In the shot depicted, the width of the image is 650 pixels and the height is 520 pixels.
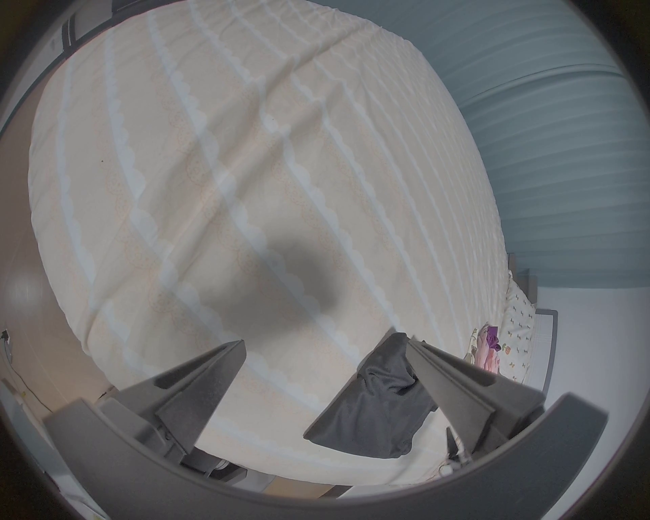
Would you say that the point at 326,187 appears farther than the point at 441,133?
No

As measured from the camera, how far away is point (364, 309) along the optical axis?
0.690 ft

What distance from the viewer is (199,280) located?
0.410ft

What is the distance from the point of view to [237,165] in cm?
13.7

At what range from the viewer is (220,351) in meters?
0.07

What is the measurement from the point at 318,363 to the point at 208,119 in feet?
0.89

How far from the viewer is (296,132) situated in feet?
0.55

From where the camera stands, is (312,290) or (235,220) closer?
(235,220)

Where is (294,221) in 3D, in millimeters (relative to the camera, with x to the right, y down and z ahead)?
(-30, -38, 168)

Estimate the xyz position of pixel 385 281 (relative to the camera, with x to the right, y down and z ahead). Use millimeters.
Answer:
(82, 28, 229)

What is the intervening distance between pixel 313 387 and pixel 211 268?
6.52 inches

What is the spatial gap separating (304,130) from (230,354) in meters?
0.22

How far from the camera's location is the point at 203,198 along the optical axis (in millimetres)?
123

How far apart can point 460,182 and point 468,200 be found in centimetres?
7.4

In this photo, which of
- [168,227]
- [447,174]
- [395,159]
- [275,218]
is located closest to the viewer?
[168,227]

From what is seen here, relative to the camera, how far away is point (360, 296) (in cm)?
20.8

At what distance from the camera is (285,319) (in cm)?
16.2

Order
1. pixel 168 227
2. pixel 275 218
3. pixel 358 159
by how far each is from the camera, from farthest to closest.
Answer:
1. pixel 358 159
2. pixel 275 218
3. pixel 168 227

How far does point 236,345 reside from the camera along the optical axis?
84 millimetres

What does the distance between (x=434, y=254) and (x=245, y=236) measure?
318mm

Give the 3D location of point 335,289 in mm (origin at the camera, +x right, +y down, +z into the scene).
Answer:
(12, 33, 190)

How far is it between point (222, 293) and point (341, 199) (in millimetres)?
157
